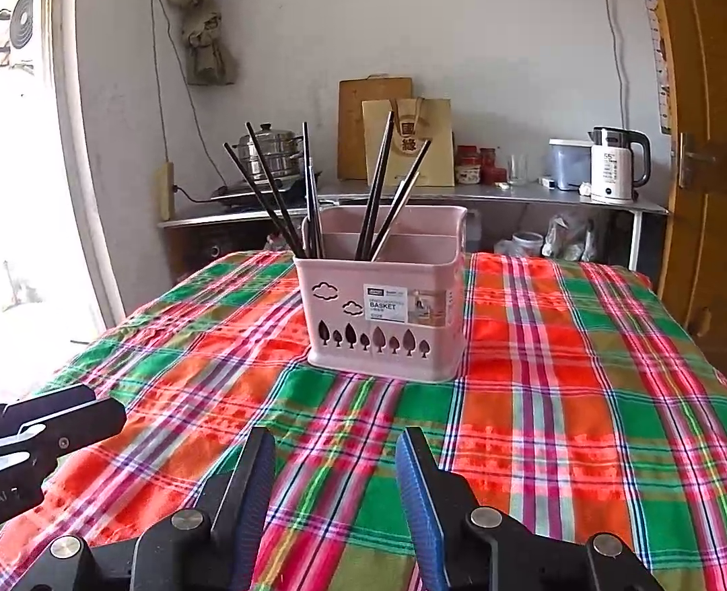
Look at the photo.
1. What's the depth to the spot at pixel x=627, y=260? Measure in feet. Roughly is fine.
It's about 4ft away.
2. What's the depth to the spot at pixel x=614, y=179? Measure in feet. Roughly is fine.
It's about 4ft away.
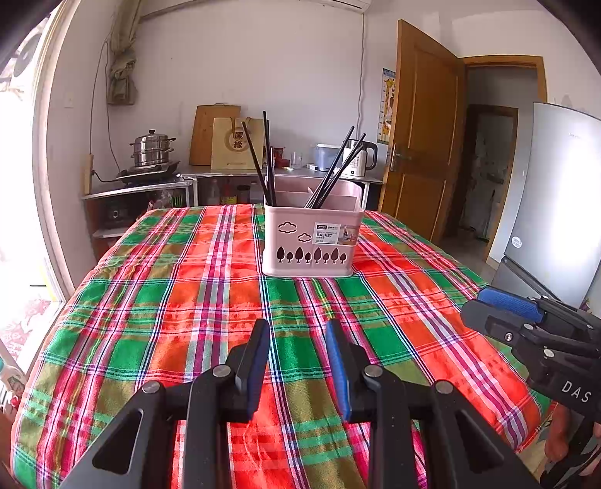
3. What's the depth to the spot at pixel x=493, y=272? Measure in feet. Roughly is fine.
It's about 7ft away.
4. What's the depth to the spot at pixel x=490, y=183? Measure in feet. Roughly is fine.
It's about 10ft away.
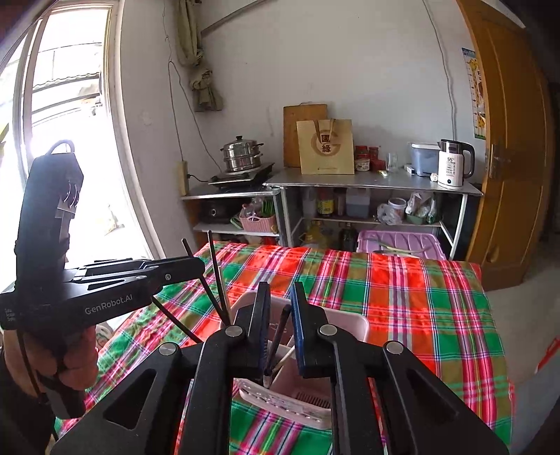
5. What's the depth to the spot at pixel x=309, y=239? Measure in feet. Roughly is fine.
It's about 5ft away.
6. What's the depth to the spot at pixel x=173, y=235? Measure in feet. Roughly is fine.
It's about 5ft away.
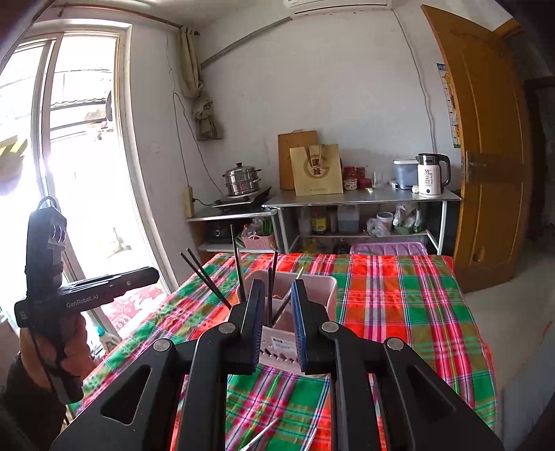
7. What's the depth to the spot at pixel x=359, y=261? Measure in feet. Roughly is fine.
It's about 2ft away.
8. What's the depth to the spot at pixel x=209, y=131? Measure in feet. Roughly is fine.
It's about 5ft away.
